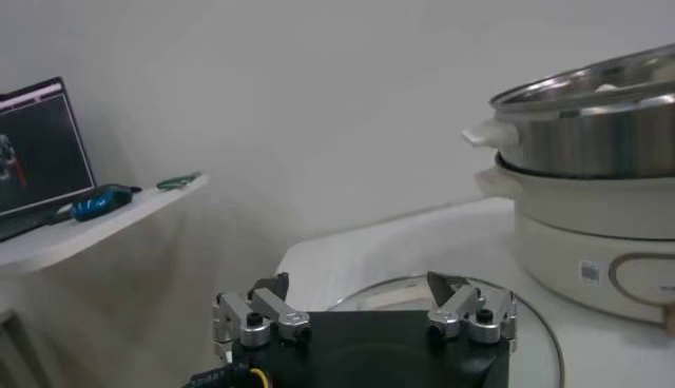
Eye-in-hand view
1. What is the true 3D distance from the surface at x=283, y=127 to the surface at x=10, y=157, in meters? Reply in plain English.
From the surface at x=283, y=127 to the surface at x=10, y=157 it is 0.566 meters.
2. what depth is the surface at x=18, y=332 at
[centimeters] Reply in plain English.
The depth of the surface at x=18, y=332 is 97.1 centimeters.
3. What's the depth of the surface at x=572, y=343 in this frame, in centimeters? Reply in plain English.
Looking through the camera, the surface at x=572, y=343 is about 32.2 centimeters away.
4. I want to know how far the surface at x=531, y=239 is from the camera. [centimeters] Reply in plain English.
From the lens, the surface at x=531, y=239 is about 39.9 centimeters away.
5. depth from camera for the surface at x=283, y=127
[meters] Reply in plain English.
Looking through the camera, the surface at x=283, y=127 is about 0.718 meters away.
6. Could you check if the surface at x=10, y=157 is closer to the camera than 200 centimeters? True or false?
True
